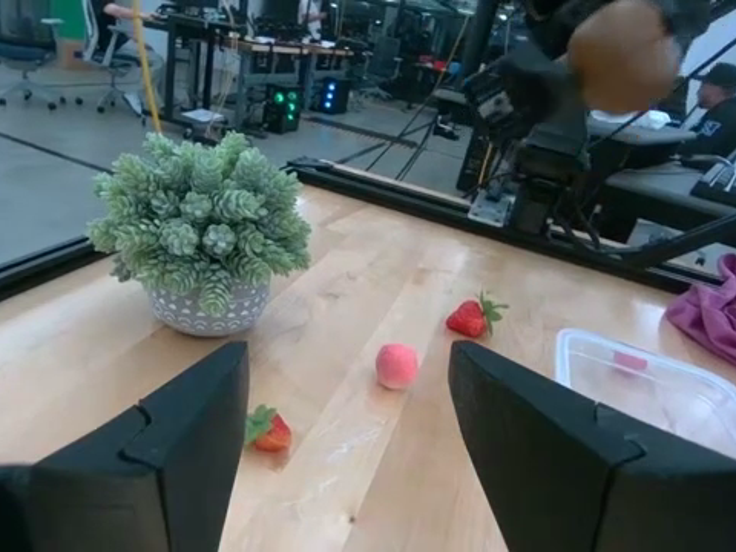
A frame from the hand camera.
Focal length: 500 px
Operator: Would 40 cm of travel straight ahead put the fingertips short of the spiky green ball plant?
a. No
b. Yes
Robot: a
Operator: Please determine whether the strawberry located at (266, 430) is within 9.9 cm of the gripper's fingertips in straight-line distance.
a. No
b. Yes
Robot: a
Operator: For avoiding the spiky green ball plant, which lateral direction is correct for the gripper?
a. right
b. left
Robot: a
Operator: From the strawberry located at (266, 430), which vertical direction in the image leads to the spiky green ball plant? Choose up or down.
a. down
b. up
Robot: b
